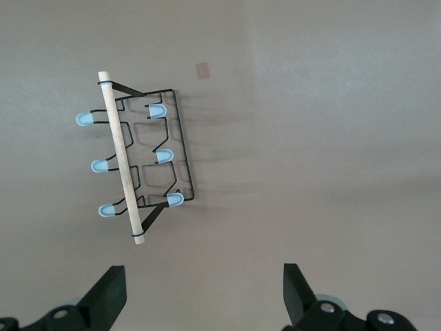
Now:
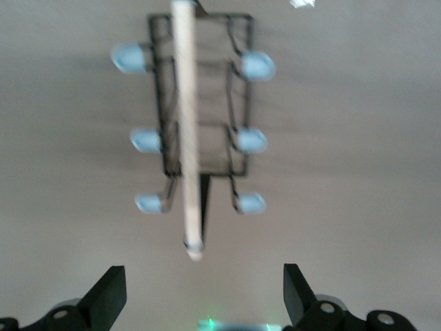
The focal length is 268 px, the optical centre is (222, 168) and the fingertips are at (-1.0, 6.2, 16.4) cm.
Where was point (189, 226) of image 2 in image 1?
[131, 218]
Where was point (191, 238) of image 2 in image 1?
[134, 228]
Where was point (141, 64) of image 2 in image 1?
[92, 121]
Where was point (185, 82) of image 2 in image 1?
[112, 124]
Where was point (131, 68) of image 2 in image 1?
[86, 123]
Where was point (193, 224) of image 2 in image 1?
[133, 215]
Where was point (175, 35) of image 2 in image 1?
[104, 101]
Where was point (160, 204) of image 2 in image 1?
[114, 209]
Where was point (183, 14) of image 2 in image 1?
[105, 89]
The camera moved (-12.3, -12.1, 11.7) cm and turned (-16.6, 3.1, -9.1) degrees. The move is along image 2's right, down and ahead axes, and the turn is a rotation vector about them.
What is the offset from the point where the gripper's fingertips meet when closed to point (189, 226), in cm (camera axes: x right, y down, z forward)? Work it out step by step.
In image 1: (131, 218)
Lens distortion: small
Without the rotation = (131, 218) rotated by (16.6, -3.1, 9.1) degrees = (114, 124)
Shift in y = 124 - 226 = -102 px
Pixels from centre = 124 - 168 = -44 px
Depth = (focal length * move down - pixels from centre * move ahead) / shift = (268 * (-12.1) - (-44) * 11.7) / (-102) = (-3242.8 - (-514.8)) / (-102) = -2728 / (-102) = 26.7 cm
Right of the camera = (x - centre x) * depth / focal length = (189 - 222) * 26.7 / 268 = -3.3 cm
Down from the camera = (y - centre y) * depth / focal length = (226 - 168) * 26.7 / 268 = 5.8 cm
From the fingertips = (right, down, depth) - fingertips = (-3.3, 5.8, 26.7) - (-1.0, 6.2, 16.4) = (-2.3, -0.4, 10.3) cm
Would the fingertips close on that exact spot? no
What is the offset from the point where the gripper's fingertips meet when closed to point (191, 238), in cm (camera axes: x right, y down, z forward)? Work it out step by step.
In image 1: (134, 228)
Lens distortion: small
Without the rotation = (134, 228) rotated by (16.6, -3.1, 9.1) degrees = (117, 134)
Shift in y = 134 - 238 = -104 px
Pixels from centre = 134 - 168 = -34 px
Depth = (focal length * move down - pixels from centre * move ahead) / shift = (268 * (-12.1) - (-34) * 11.7) / (-104) = (-3242.8 - (-397.8)) / (-104) = -2845 / (-104) = 27.4 cm
Right of the camera = (x - centre x) * depth / focal length = (191 - 222) * 27.4 / 268 = -3.2 cm
Down from the camera = (y - centre y) * depth / focal length = (238 - 168) * 27.4 / 268 = 7.2 cm
From the fingertips = (right, down, depth) - fingertips = (-3.2, 7.2, 27.4) - (-1.0, 6.2, 16.4) = (-2.2, 1.0, 11.0) cm
Would the fingertips close on that exact spot? no
